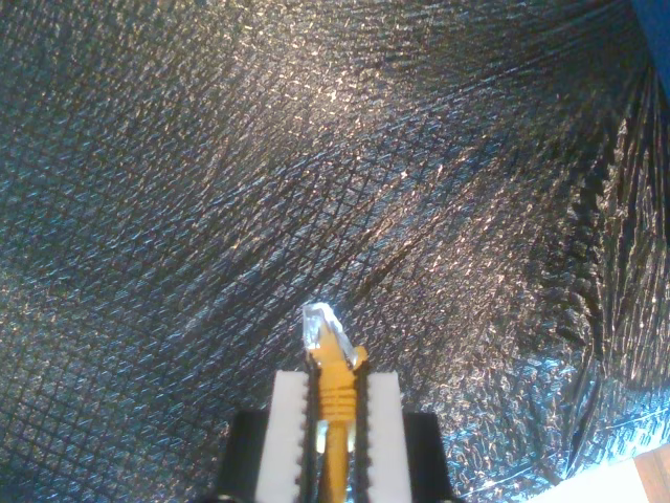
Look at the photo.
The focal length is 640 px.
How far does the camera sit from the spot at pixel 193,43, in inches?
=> ~14.1 in
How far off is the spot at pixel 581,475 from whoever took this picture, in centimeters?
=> ~35.0 cm
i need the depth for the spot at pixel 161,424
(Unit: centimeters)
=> ~35.7 cm
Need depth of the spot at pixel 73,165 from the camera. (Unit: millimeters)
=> ~362 mm
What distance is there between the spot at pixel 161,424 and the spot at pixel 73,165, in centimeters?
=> ~15.4 cm
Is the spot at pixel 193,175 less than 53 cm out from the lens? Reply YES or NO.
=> YES
